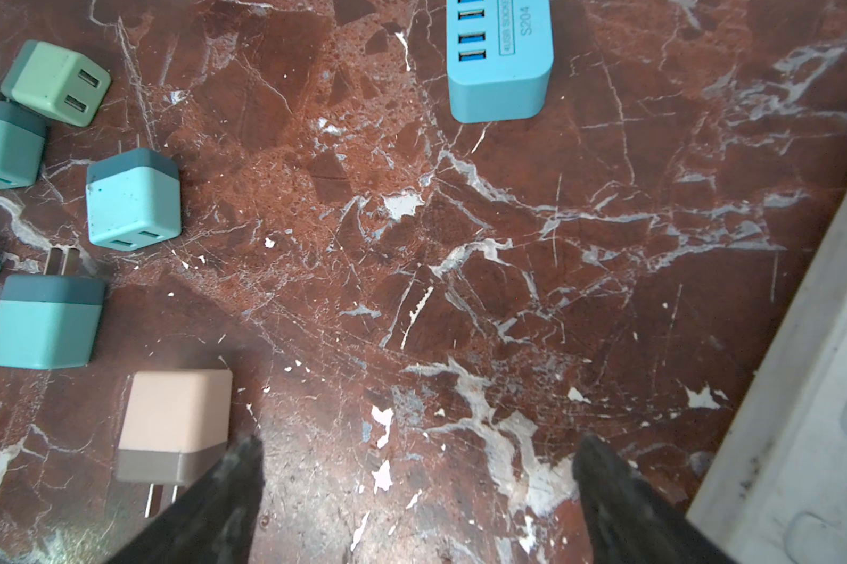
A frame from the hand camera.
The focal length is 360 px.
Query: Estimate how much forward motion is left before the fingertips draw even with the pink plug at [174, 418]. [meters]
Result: ~0.053 m
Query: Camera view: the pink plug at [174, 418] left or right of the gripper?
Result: left
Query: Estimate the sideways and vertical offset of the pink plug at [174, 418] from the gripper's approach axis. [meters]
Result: left 0.108 m and down 0.052 m
